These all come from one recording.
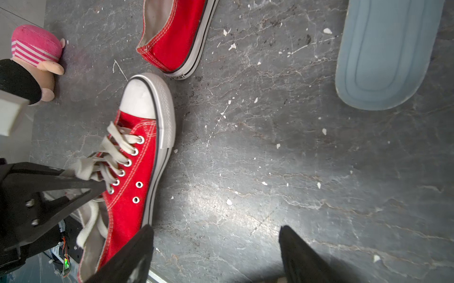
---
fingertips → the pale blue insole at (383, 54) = 22.3 centimeters
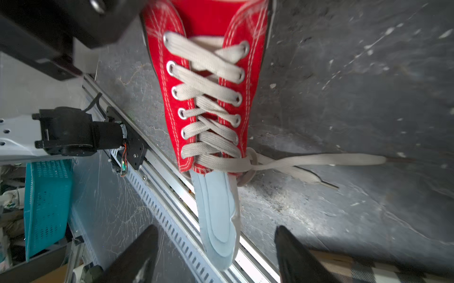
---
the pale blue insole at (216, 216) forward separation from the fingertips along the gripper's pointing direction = 3.3 centimeters
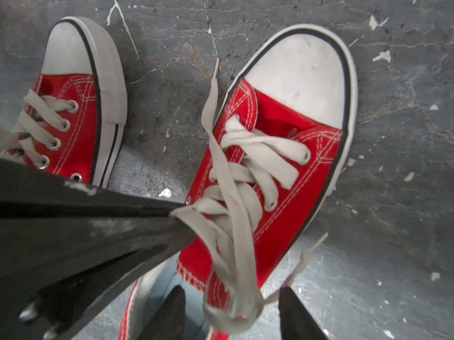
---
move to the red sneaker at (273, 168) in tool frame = Right by 2.1 centimeters / up by 3.6 centimeters / forward by 4.8 centimeters
